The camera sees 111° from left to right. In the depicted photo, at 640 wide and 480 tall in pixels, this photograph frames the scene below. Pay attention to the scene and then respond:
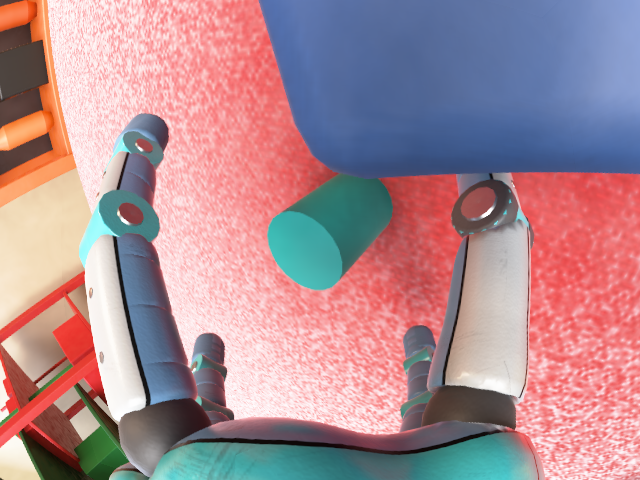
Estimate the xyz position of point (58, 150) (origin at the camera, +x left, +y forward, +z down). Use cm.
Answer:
(122.5, 116.2, -41.9)

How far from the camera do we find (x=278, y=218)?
127 mm

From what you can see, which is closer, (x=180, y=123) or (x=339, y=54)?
(x=339, y=54)

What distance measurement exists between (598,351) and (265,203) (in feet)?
0.695

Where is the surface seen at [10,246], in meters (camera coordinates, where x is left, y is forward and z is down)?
(2.112, 1.542, 0.044)

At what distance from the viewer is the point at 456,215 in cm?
6.6

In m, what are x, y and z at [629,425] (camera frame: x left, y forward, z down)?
(-0.200, 0.120, 0.120)

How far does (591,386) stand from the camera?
13.0cm

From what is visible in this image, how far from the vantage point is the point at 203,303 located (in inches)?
13.15

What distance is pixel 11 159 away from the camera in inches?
40.83

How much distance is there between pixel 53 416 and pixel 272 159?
8.574 feet

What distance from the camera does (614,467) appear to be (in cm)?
13.6

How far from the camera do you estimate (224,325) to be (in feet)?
1.086

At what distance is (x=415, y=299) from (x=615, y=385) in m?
0.136

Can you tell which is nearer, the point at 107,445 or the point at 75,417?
the point at 107,445

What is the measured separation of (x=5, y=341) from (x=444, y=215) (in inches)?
113.76

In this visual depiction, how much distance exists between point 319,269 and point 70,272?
271.0cm

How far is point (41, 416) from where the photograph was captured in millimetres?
1274

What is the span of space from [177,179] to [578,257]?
0.271 meters

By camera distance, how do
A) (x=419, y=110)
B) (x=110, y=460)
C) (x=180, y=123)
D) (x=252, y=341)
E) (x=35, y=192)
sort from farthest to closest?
(x=35, y=192) → (x=110, y=460) → (x=252, y=341) → (x=180, y=123) → (x=419, y=110)

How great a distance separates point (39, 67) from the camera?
0.859 m

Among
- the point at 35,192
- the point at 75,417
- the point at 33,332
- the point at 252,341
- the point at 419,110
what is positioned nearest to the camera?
the point at 419,110

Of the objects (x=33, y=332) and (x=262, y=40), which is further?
(x=33, y=332)
